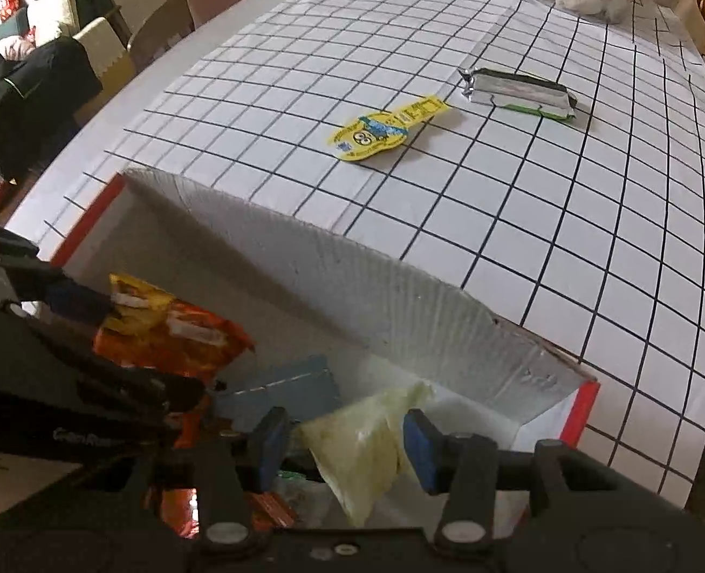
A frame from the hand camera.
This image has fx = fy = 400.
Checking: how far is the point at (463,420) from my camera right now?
22.3 cm
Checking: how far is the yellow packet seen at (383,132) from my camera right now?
33.6 cm
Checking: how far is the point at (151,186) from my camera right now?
21.9 cm
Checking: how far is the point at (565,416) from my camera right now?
13.0 cm
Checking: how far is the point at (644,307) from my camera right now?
24.1 cm
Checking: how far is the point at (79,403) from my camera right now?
8.3 cm
